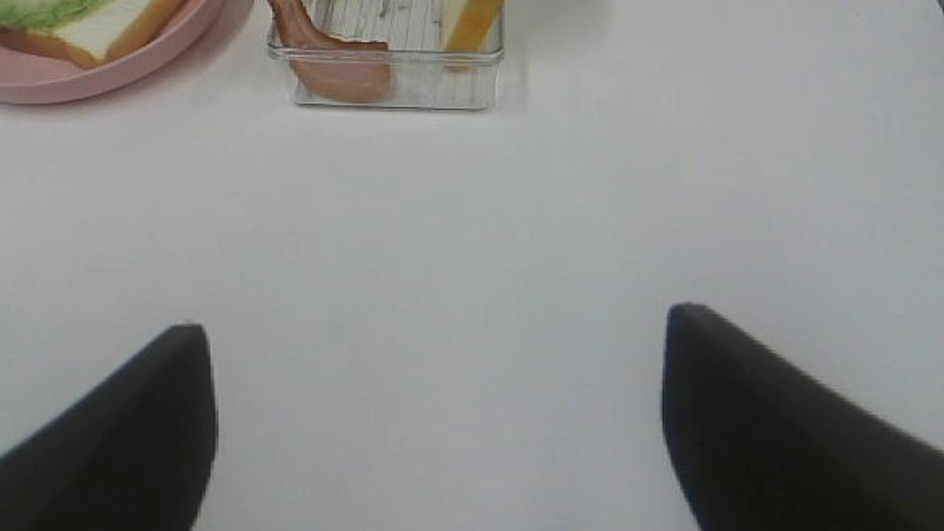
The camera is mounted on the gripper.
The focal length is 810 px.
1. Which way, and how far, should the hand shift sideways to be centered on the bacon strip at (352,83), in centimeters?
left by 3.5
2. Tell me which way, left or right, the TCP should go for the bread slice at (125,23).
left
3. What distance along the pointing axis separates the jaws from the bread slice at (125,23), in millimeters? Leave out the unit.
397
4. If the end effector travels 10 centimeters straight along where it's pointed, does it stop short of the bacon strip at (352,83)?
yes
